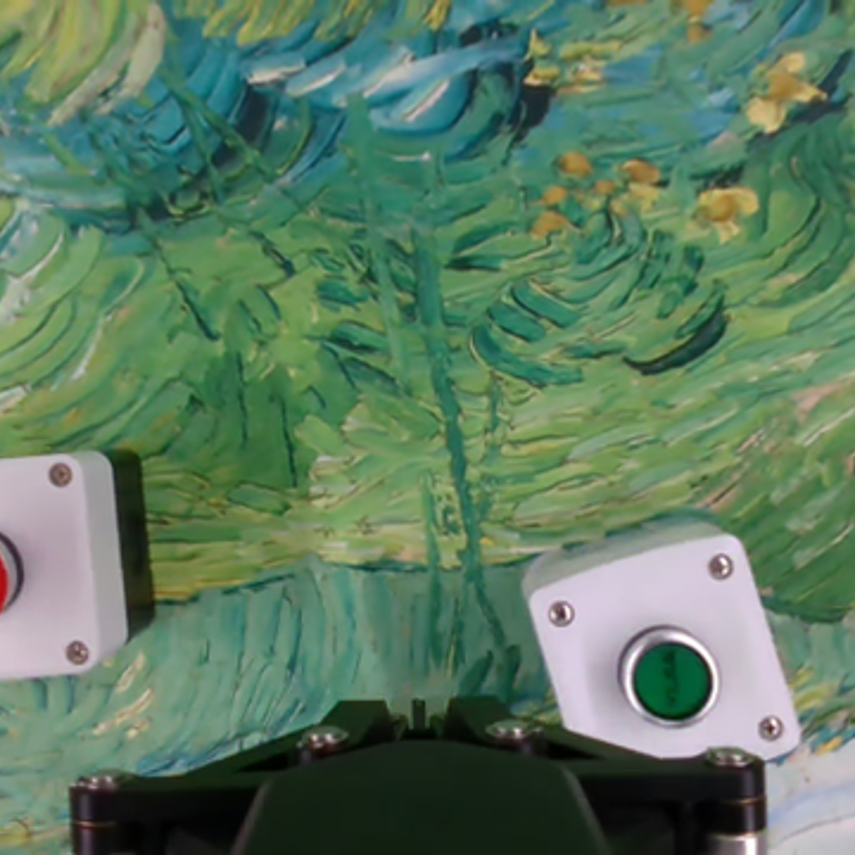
The true width of the green button is 2.4cm.
From where the picture was taken, the green button is about 33.1cm away.
